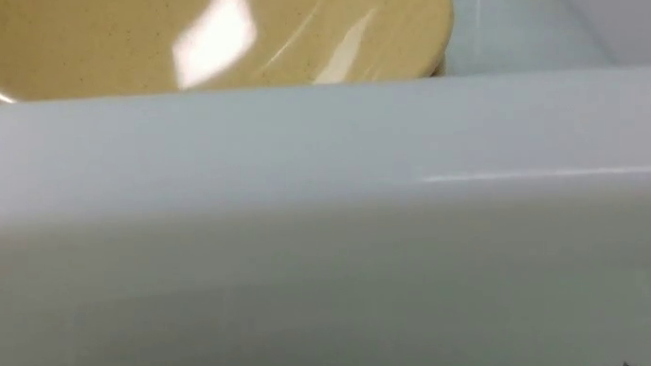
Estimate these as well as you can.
Query: Please determine how far apart the surface at <443, 193> and the bin wall at pixel <232, 304> are. (in centimetres) Number only.
Result: 4.3
Query: Camera-to-bin wall at pixel <232, 304> range, in centimetres? Number only.
Result: 15.0
Query: whether the surface at <73, 354> is farther from the viewer than the surface at <443, 193>
Result: Yes
Query: What's the distance to the surface at <197, 334> from the camera position, in centimetres? Number only.
Result: 15.6
Query: Tell me: the surface at <235, 60> or the surface at <266, 321>, which is nearer the camera?
Result: surface at <266, 321>
Query: please estimate depth for the surface at <192, 51>
(in centimetres) Number only.
Result: 35.5
